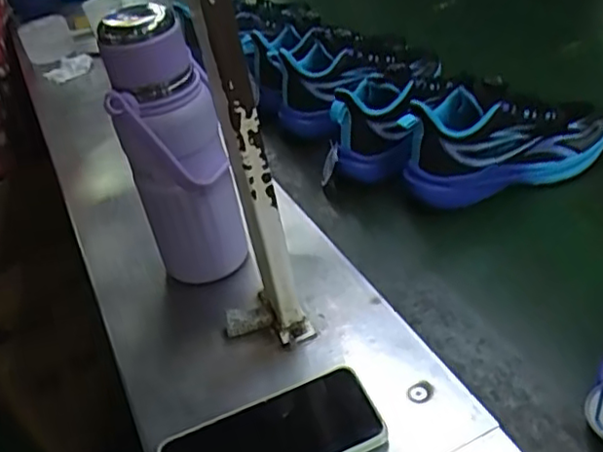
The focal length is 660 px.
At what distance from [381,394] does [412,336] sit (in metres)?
0.062

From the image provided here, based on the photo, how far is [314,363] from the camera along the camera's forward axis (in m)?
0.551

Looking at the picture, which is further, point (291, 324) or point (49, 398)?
point (49, 398)

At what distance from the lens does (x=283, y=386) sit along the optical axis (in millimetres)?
528

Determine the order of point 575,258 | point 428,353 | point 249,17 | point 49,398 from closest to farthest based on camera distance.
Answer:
point 428,353, point 575,258, point 249,17, point 49,398

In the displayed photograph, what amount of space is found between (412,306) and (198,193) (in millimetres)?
224

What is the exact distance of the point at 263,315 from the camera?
593 millimetres

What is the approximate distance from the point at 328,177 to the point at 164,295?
0.257 meters

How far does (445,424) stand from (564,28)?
116.5cm

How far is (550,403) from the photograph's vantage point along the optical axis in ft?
1.654

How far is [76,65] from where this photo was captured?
3.681 feet

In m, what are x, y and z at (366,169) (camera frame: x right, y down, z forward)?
(0.078, -0.067, 0.783)

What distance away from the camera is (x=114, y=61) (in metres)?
0.537

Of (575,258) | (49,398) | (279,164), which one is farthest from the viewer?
(49,398)

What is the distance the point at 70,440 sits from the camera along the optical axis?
120.5 centimetres

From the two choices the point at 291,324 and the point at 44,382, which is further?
the point at 44,382

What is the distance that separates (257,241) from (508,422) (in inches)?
9.53

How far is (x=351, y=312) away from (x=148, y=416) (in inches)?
7.69

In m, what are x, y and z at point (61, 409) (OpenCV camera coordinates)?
(-0.436, 0.334, 1.190)

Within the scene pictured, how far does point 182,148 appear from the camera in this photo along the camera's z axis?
56.3cm

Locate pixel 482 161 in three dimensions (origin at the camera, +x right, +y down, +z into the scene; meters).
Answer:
(0.192, -0.069, 0.699)

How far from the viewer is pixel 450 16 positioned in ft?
4.119

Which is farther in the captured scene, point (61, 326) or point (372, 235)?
point (61, 326)
